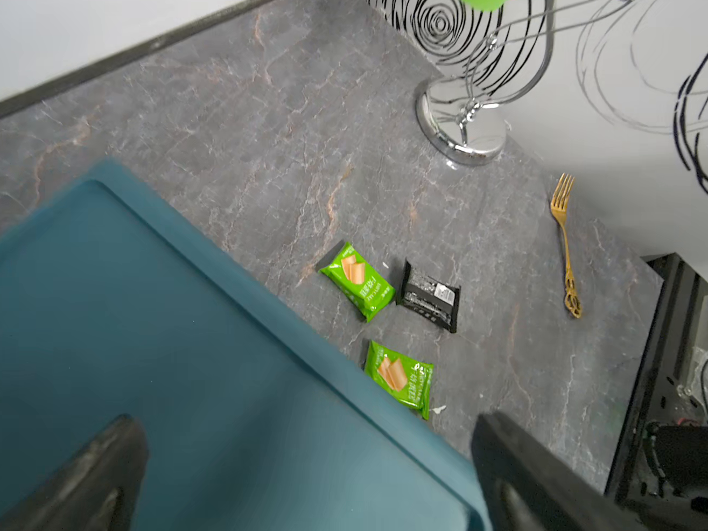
> how far r the fingers from the black cookie packet located at (425, 295)
[cm] No need to be exact. Just the number.
33
> Distance the end effector must still advance to come level with the green packet located at (356, 278)? [cm] No need to be exact. Just the number.
26
> The green packet located at (356, 278) is on the left or the right of the end effector?
right
